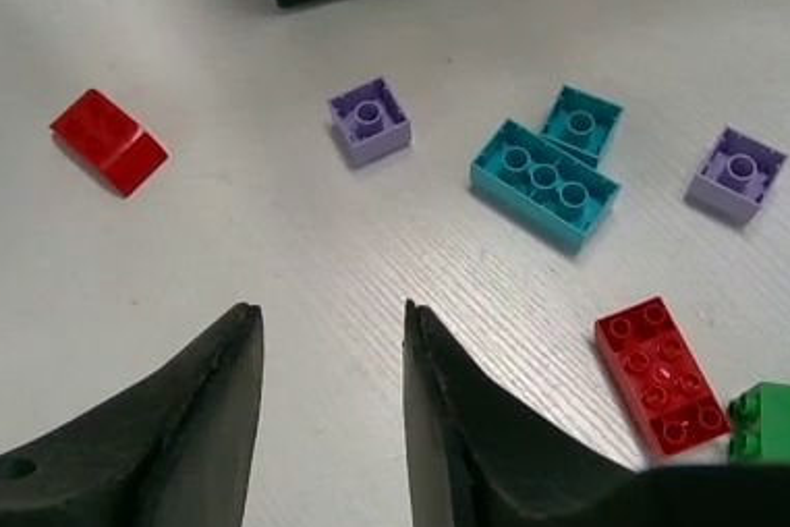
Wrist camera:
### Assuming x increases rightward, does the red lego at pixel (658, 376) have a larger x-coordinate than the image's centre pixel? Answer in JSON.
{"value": "yes"}

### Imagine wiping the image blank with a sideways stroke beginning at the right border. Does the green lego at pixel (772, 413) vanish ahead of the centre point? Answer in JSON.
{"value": "yes"}

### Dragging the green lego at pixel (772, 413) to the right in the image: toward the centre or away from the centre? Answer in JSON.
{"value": "away from the centre"}

